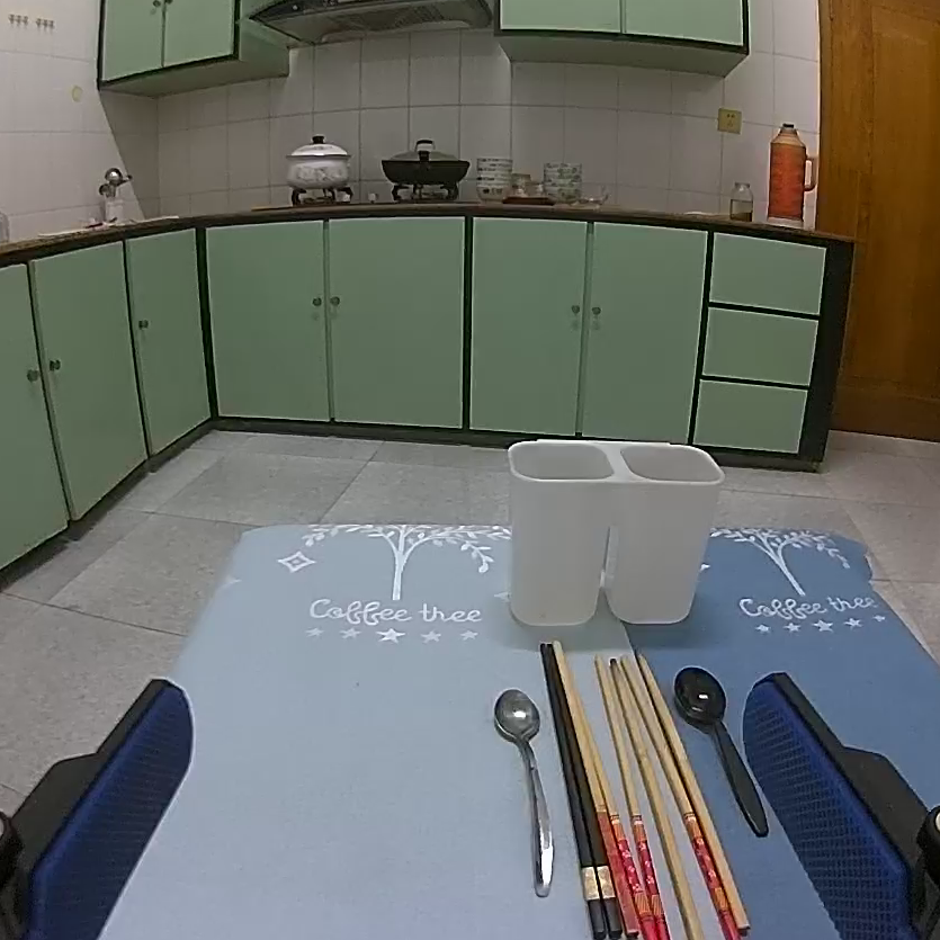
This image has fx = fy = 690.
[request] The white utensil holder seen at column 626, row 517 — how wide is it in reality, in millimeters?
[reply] 143 millimeters.
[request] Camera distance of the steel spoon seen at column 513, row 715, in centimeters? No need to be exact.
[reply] 41 centimeters.
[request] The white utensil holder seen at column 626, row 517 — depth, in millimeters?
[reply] 473 millimeters.
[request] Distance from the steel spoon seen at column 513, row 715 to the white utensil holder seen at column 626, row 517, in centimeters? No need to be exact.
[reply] 16 centimeters.
